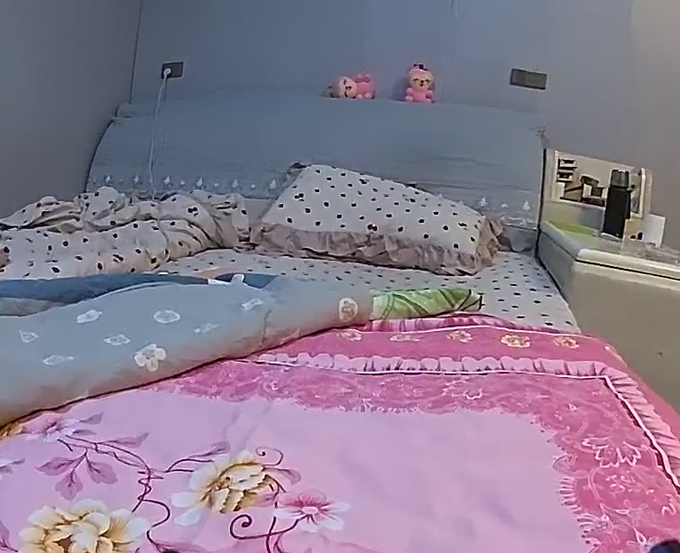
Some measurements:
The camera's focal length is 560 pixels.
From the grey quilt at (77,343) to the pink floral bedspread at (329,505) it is 0.49 m.
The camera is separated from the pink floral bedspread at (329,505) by 0.43 m.
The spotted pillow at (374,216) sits 1.85 m from the camera.
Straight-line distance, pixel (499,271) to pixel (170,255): 1.02 m.
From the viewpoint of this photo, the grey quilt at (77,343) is 0.73 m away.
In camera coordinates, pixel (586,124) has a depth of 2.28 m.
